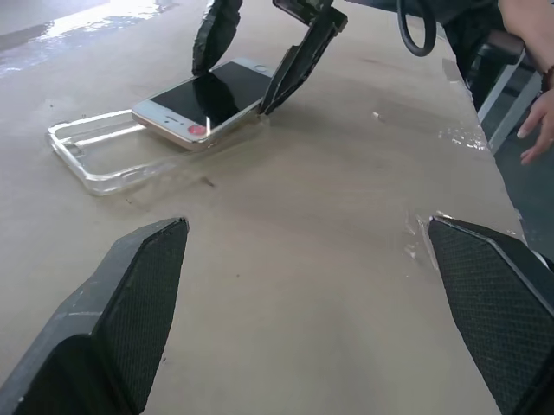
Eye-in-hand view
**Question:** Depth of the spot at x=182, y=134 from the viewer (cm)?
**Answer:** Estimated at 20.0 cm.

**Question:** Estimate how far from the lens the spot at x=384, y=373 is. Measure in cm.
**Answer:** About 12.1 cm from the camera.

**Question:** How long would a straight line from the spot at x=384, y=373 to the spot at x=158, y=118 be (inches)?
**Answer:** Around 7.2 in, point to point.

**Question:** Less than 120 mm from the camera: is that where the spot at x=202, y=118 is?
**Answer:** no

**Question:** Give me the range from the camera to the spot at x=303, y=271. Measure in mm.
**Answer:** About 151 mm.

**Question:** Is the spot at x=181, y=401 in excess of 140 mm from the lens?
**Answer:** no

